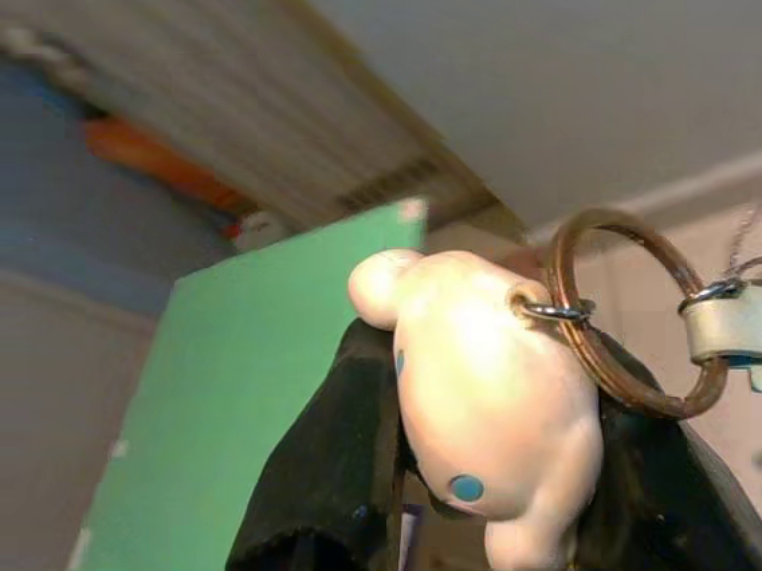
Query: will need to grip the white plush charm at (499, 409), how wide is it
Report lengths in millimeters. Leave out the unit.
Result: 23
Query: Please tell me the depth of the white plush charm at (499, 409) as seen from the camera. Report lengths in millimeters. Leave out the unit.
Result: 62
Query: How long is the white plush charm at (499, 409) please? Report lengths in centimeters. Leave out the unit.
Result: 4.4
